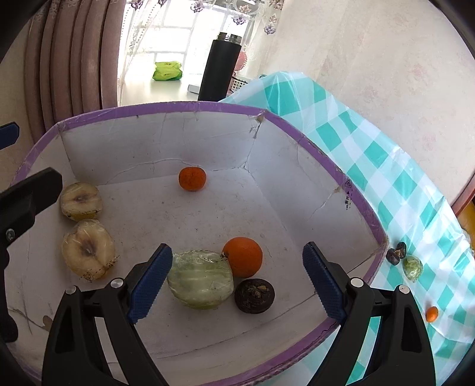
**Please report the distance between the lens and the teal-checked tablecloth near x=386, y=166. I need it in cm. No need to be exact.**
35 centimetres.

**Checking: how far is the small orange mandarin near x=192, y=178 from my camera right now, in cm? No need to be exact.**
25 centimetres.

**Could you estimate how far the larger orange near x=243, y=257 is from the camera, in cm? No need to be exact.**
18 centimetres.

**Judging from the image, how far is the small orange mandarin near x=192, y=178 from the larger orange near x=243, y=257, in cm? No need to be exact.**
13 centimetres.

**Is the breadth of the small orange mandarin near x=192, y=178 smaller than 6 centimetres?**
Yes.

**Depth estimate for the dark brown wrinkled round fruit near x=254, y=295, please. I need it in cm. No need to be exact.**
16 centimetres.

